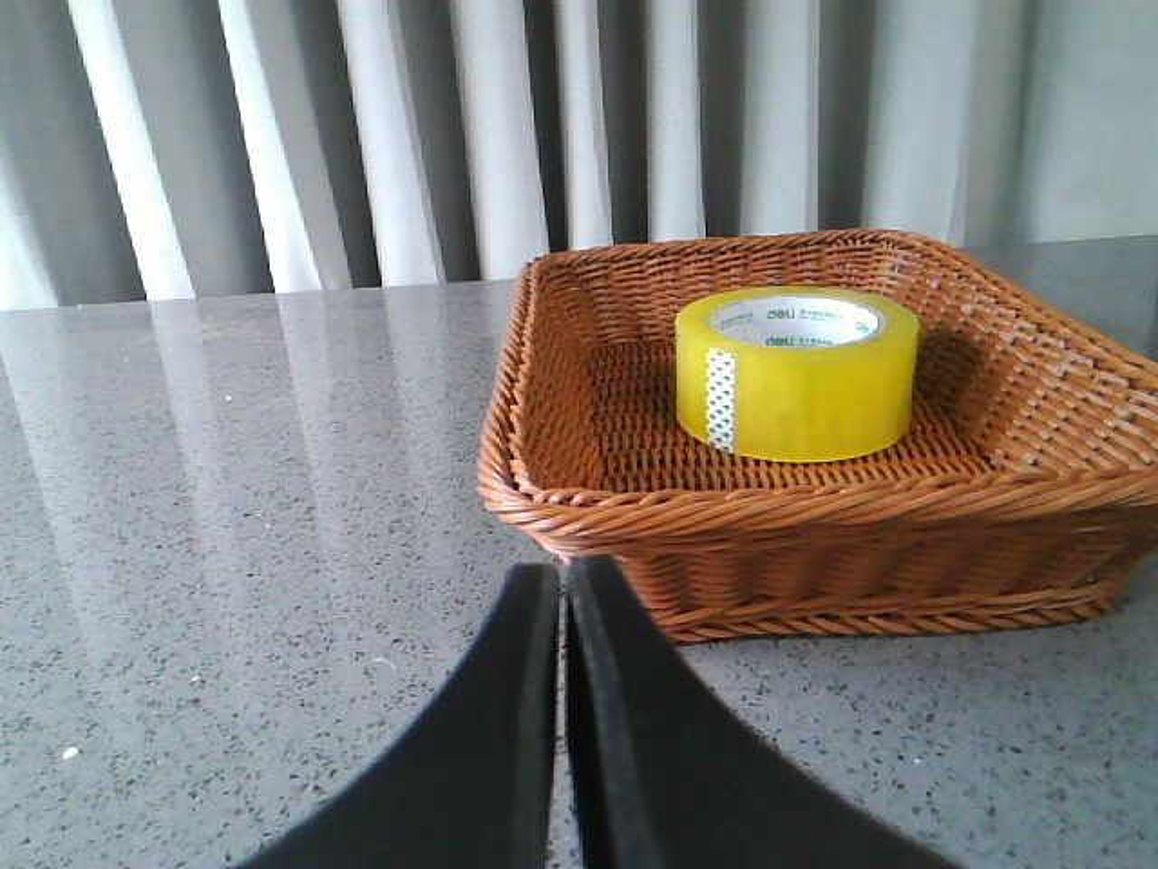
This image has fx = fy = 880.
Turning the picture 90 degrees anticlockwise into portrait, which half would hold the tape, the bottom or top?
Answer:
Top.
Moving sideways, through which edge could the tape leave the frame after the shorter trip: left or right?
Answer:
Right.
